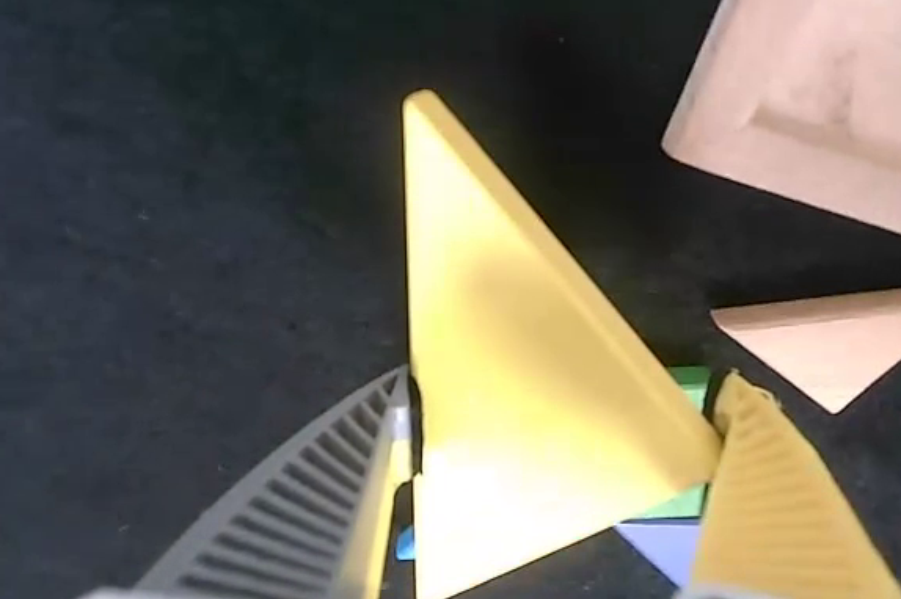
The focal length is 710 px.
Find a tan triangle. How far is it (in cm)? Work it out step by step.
Position in the image: (831, 344)
Endpoints: (841, 297), (853, 398)
Apparent span = √((853 − 841)² + (398 − 297)²) = 102 px
Actual span ≈ 2.1 cm
Distance = focal length × actual span / apparent span = 710 × 2.1 / 102 = 14.6 cm
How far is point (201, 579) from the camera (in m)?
0.08
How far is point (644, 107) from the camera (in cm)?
12.3
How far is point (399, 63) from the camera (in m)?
0.12
